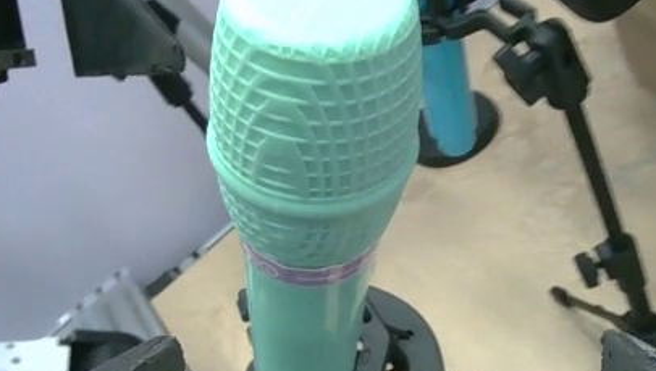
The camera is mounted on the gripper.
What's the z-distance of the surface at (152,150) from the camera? 85.8cm
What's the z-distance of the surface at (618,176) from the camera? 59.4cm
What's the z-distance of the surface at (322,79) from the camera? 13.5cm
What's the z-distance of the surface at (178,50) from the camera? 33.1cm
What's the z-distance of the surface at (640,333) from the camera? 45.2cm
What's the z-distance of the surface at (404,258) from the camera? 65.6cm
